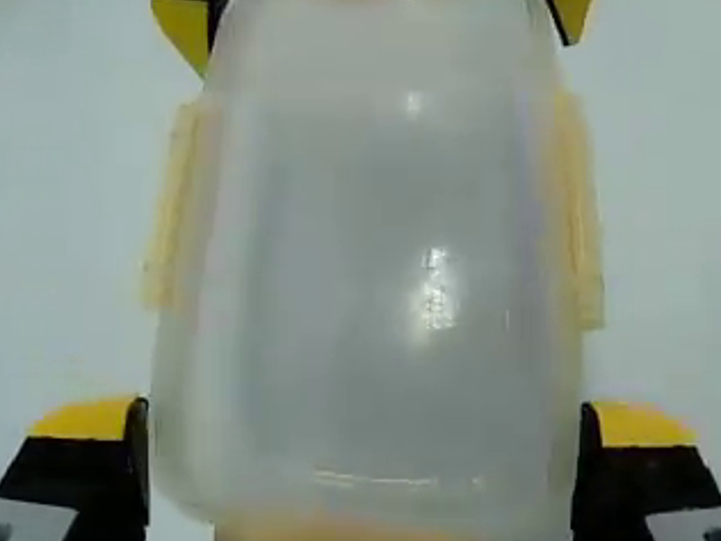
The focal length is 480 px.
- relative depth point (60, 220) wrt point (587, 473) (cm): 14.2
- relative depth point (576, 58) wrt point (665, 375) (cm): 3.3
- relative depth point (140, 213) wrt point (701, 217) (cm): 4.6
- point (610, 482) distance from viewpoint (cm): 7.4
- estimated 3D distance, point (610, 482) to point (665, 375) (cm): 11.5
